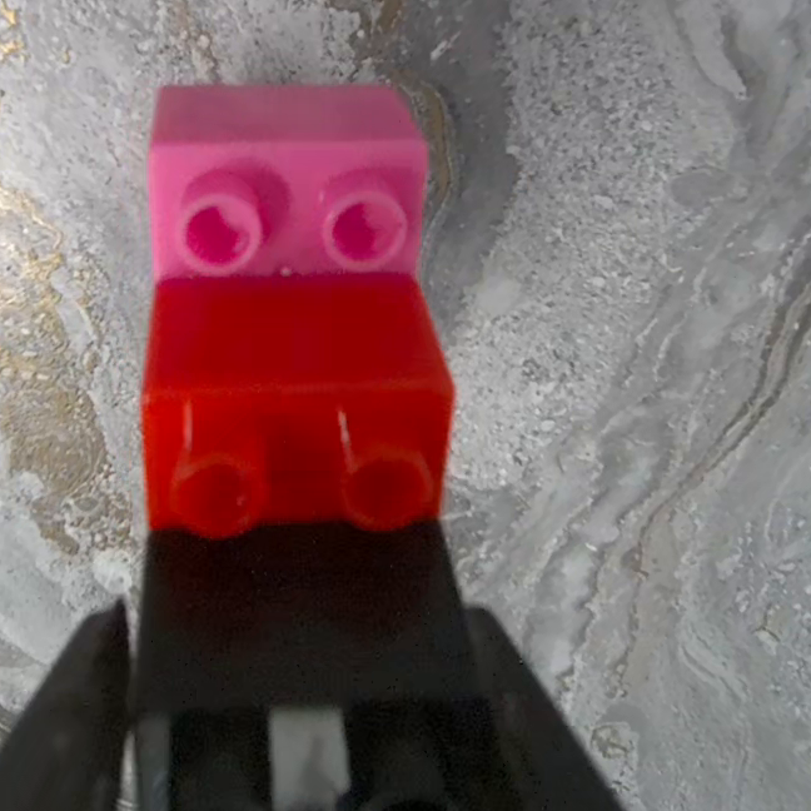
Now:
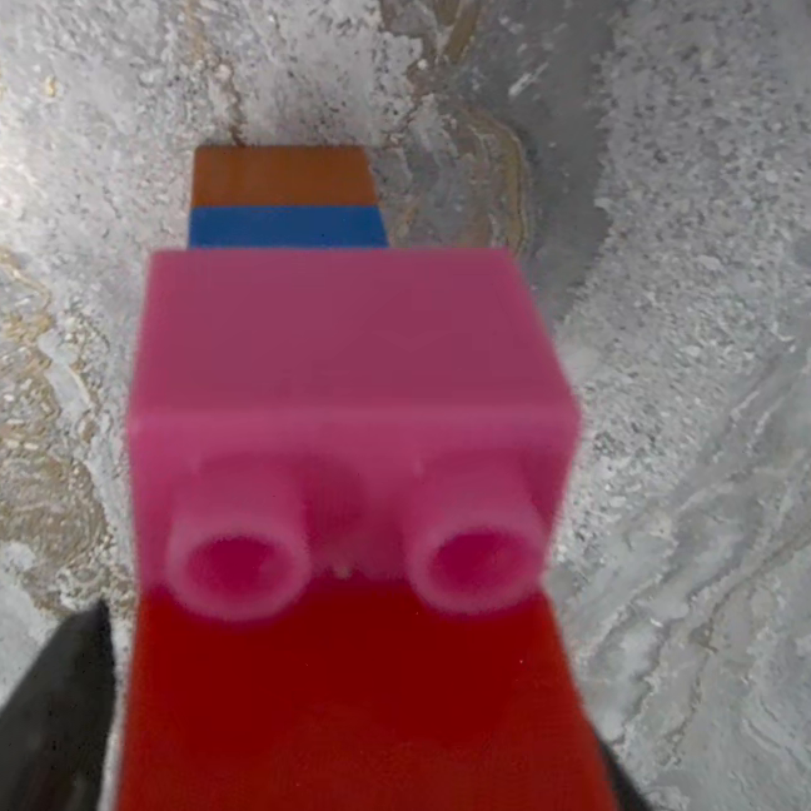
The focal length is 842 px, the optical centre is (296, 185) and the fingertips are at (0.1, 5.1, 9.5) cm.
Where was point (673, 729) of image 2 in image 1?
[617, 658]
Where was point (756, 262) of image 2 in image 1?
[642, 201]
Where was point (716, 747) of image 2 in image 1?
[657, 678]
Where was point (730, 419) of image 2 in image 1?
[636, 345]
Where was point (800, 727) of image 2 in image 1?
[730, 655]
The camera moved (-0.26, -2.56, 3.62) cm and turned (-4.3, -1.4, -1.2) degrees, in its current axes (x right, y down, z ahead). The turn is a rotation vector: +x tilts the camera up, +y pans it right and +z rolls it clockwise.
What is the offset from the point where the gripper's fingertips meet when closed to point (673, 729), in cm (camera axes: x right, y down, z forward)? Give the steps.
In image 1: (617, 658)
Lens distortion: small
Without the rotation = (617, 658) rotated by (4.3, 1.4, 1.2) degrees = (619, 589)
Parallax in y = 589 - 729 = -140 px
Pixels from centre = 589 - 185 = 404 px
Depth = (focal length · move down - pixels from centre · move ahead) / parallax = (842 · (-2.56) - 404 · 3.62) / (-140) = (-2155.52 - 1462.48) / (-140) = -3618 / (-140) = 25.8 cm
Right of the camera ≈ 11.7 cm
Down from the camera ≈ 15.6 cm
From the fingertips = (right, down, depth) - fingertips = (11.7, 15.6, 25.8) - (0.1, 5.1, 9.5) = (11.6, 10.5, 16.3) cm
Between the fingers? no
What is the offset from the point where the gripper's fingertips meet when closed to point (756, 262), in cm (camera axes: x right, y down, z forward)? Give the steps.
In image 1: (642, 201)
Lens distortion: small
Without the rotation = (642, 201) rotated by (4.3, 1.4, 1.2) degrees = (667, 145)
Parallax in y = 145 - 262 = -117 px
Pixels from centre = 145 - 185 = -40 px
Depth = (focal length · move down - pixels from centre · move ahead) / parallax = (842 · (-2.56) - (-40) · 3.62) / (-117) = (-2155.52 - (-144.8)) / (-117) = -2010.72 / (-117) = 17.2 cm
Right of the camera = (x - centre x) · depth / focal length = (756 - 296) · 17.2 / 842 = 9.4 cm
Down from the camera = (y - centre y) · depth / focal length = (262 - 185) · 17.2 / 842 = 1.6 cm
From the fingertips = (right, down, depth) - fingertips = (9.4, 1.6, 17.2) - (0.1, 5.1, 9.5) = (9.3, -3.5, 7.7) cm
Between the fingers? no
